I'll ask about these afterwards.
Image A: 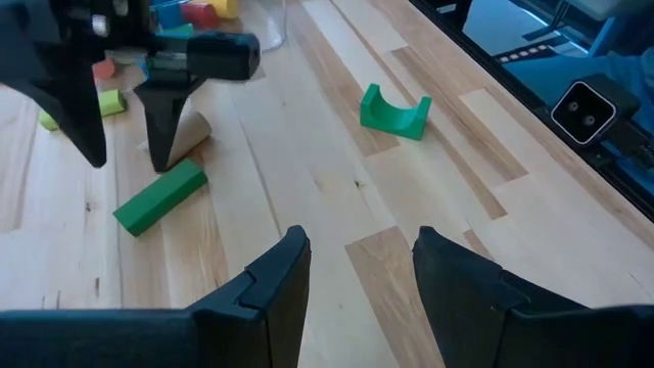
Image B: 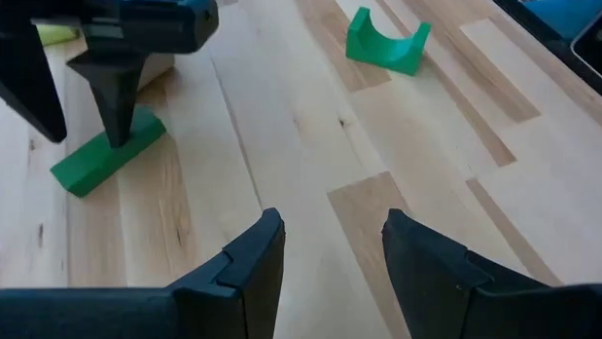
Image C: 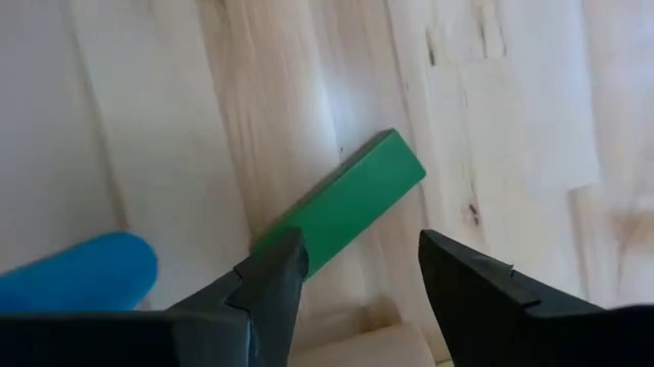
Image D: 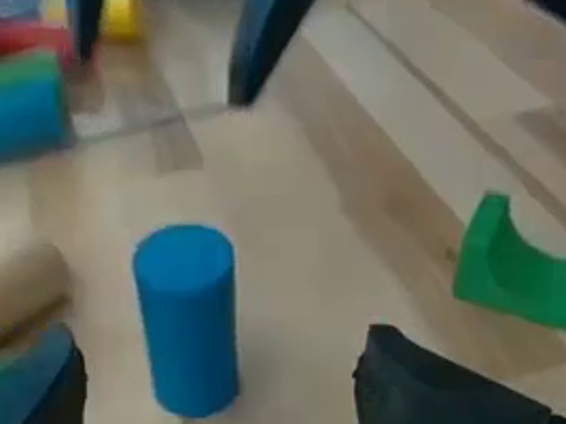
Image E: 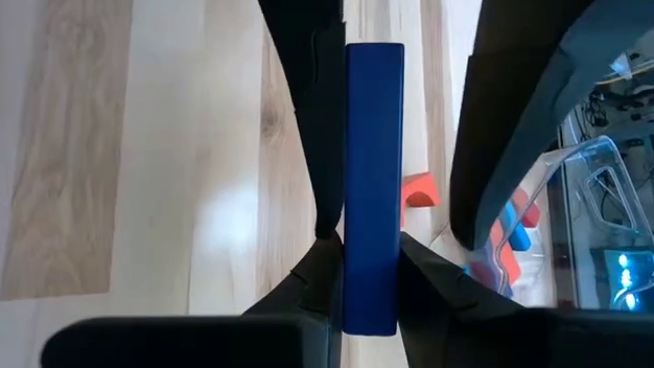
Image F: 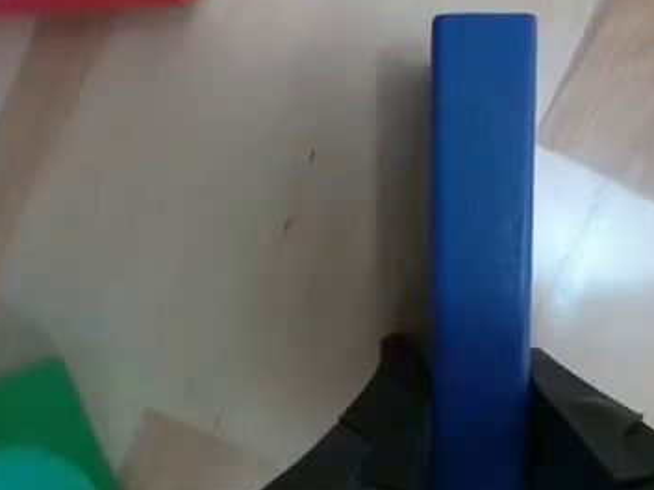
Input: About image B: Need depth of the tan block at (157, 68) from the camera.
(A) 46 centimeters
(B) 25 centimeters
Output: (B)
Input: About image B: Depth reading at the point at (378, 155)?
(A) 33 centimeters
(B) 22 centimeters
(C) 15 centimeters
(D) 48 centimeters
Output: (B)
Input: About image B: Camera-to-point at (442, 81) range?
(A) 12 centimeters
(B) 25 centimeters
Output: (B)
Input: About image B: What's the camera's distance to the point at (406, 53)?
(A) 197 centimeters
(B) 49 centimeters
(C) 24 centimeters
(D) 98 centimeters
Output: (C)
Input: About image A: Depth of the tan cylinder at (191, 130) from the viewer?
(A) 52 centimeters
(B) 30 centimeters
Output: (B)
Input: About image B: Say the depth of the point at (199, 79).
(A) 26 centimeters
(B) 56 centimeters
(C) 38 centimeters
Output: (A)
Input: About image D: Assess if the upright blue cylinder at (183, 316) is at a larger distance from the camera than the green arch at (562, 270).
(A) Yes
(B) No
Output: (B)
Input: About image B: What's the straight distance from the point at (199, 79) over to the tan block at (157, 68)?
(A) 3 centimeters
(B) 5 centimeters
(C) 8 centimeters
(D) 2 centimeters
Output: (A)
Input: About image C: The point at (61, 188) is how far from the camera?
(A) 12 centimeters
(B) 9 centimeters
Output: (A)
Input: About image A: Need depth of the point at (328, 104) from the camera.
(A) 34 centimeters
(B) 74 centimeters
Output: (A)
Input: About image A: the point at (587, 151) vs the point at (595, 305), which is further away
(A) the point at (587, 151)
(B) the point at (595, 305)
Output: (A)
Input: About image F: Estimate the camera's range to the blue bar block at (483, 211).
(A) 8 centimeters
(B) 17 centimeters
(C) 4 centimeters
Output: (A)
